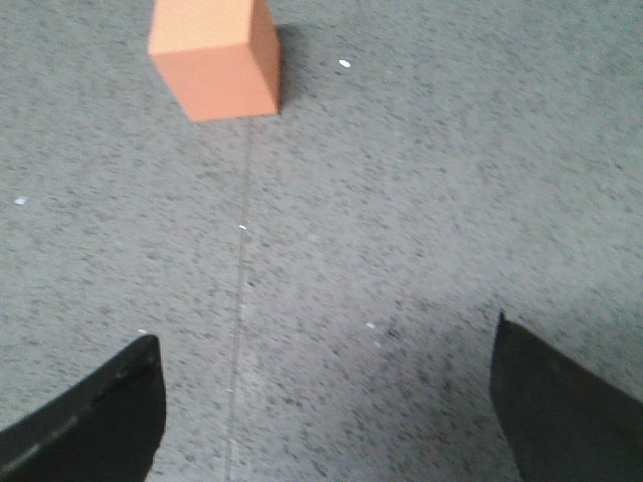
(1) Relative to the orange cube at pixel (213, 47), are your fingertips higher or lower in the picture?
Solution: In the picture, the fingertips appear lower than the orange cube at pixel (213, 47).
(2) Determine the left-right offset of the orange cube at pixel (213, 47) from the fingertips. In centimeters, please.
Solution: Estimate: 6.3 cm to the left.
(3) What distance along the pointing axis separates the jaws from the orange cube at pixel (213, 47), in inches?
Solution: 7.7 in forward.
